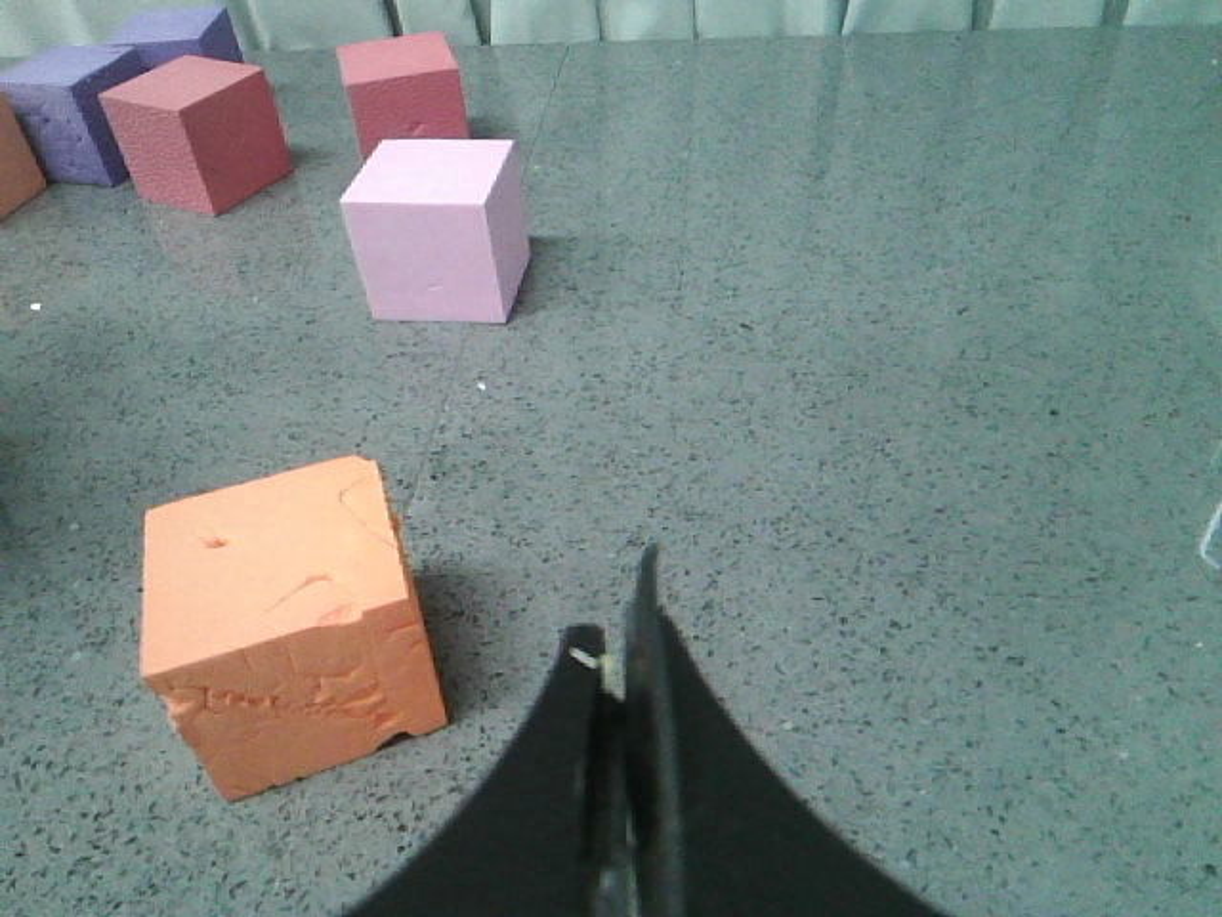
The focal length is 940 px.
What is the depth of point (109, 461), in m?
0.370
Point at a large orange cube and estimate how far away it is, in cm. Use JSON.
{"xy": [289, 619], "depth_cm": 23.2}
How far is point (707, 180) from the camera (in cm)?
51.8
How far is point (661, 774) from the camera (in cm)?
8.1
